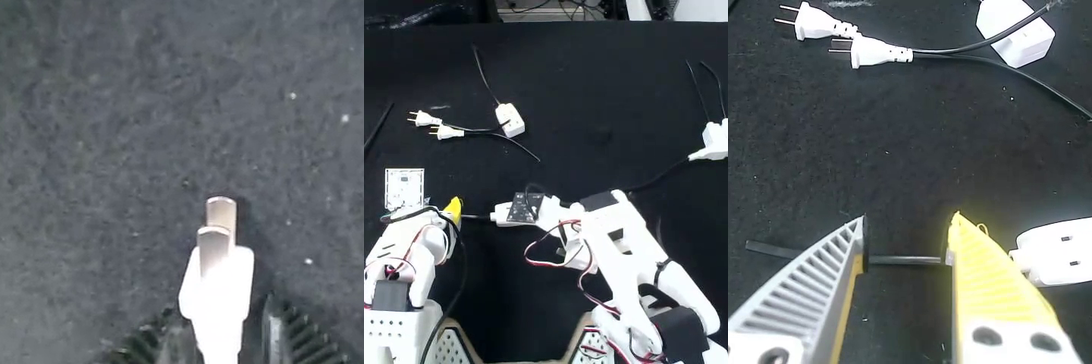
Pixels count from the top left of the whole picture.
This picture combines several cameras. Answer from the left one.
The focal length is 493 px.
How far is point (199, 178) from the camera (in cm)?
11.2
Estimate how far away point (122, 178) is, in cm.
11.3
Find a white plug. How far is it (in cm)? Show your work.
Pixel: (215, 288)
Opposite edges: (179, 294), (249, 303)
Apparent span = √((249 − 179)² + (303 − 294)²) = 71 px
True span ≈ 1.7 cm
Distance from the camera = focal length × true span ÷ apparent span = 493 × 1.7 ÷ 71 = 11.8 cm
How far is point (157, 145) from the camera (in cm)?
10.9
